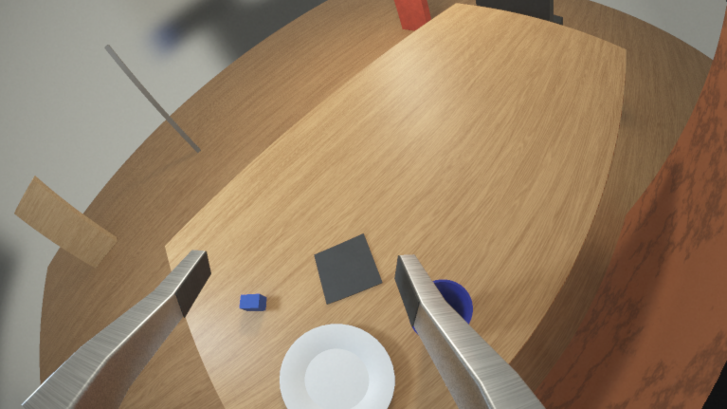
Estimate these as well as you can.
Query: Would the gripper still be short of the block at <253, 303> after advancing 70 cm in the direction it points?
Result: nope
Query: Please report the up or down distance, in the wrist camera image, between the gripper's pointing line and the block at <253, 303>. Tell me briefly.
Result: A correction of 27.6 cm down.
Query: camera to the plate at <336, 370> distance pls
Tell me briefly.
Result: The depth is 35.0 cm.
